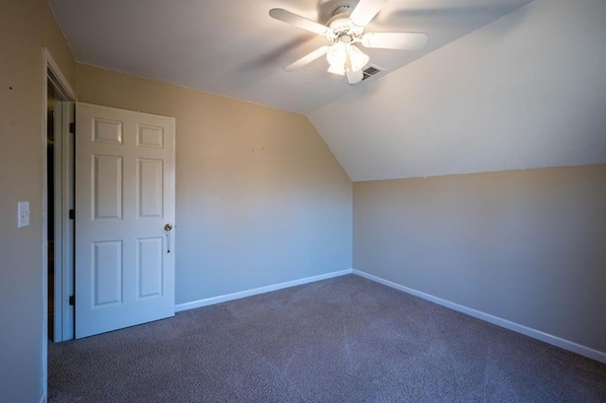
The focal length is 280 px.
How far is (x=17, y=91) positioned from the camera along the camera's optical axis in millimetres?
1371

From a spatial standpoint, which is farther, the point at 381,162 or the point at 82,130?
the point at 381,162

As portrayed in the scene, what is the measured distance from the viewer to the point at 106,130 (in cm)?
259

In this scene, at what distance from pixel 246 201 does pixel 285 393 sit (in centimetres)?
219

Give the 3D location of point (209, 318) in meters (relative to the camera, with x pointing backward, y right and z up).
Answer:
(-2.92, -0.98, -1.23)

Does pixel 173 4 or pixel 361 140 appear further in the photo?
pixel 361 140

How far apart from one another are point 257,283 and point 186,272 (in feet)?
2.99

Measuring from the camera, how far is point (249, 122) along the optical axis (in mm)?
3505

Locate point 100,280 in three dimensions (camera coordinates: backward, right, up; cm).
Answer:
(-259, -187, -73)

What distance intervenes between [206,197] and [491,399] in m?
3.05

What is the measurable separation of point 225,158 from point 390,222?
241 centimetres

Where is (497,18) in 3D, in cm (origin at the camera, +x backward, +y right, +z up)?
(-185, 133, 125)

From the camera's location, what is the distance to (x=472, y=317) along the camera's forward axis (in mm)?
2915

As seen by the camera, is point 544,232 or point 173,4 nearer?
point 173,4

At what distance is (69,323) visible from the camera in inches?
98.5

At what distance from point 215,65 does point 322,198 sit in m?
2.34

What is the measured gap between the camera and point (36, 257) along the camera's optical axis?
1.60 m

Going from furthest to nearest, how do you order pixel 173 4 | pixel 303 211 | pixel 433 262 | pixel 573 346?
pixel 303 211, pixel 433 262, pixel 573 346, pixel 173 4

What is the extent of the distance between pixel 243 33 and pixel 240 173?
1699mm

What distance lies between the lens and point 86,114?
2495 millimetres

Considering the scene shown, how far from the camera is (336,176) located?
173 inches

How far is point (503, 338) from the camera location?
249cm

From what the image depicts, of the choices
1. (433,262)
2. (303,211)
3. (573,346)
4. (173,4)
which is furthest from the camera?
(303,211)
